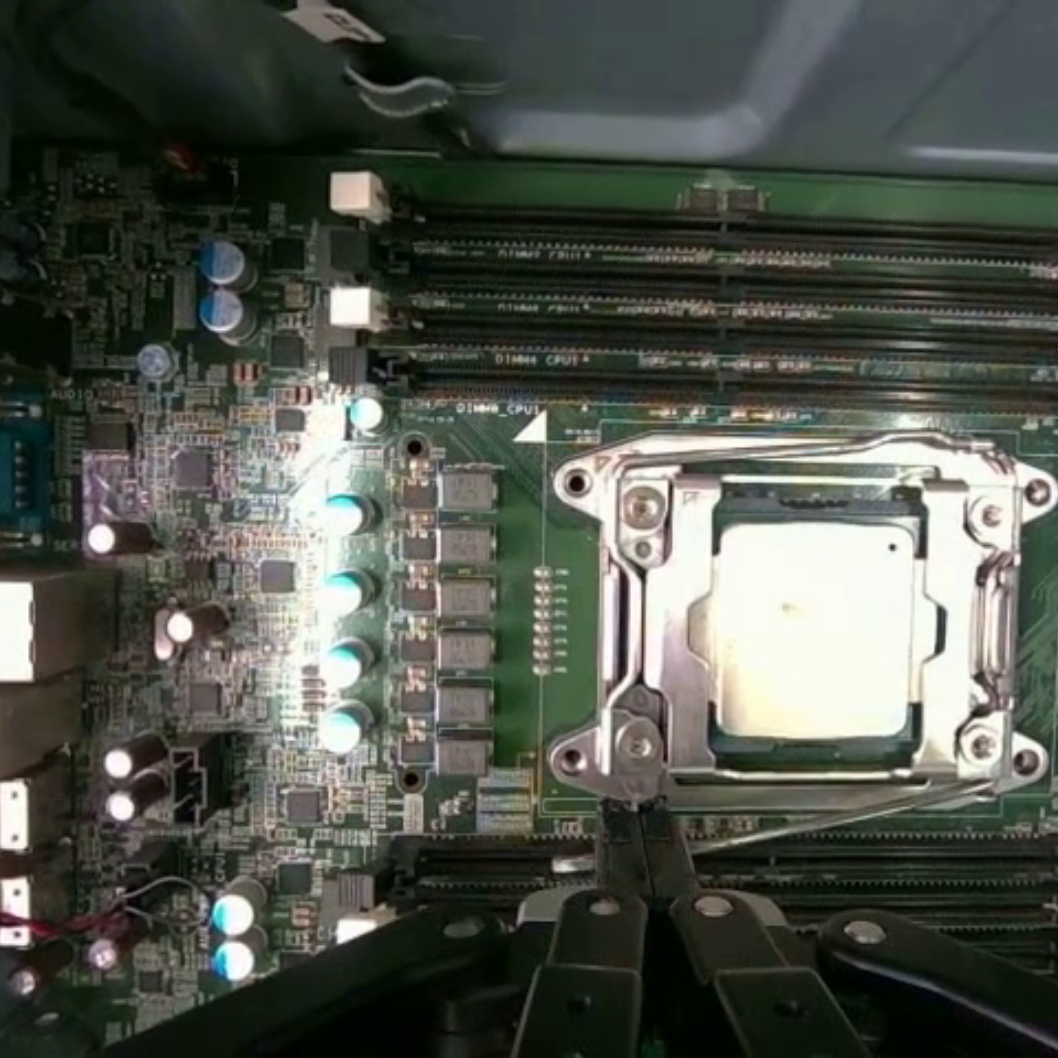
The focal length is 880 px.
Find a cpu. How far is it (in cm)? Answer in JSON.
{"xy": [816, 627], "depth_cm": 17.2}
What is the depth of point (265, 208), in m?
0.171
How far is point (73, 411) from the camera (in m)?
0.171
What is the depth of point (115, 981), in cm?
17.7
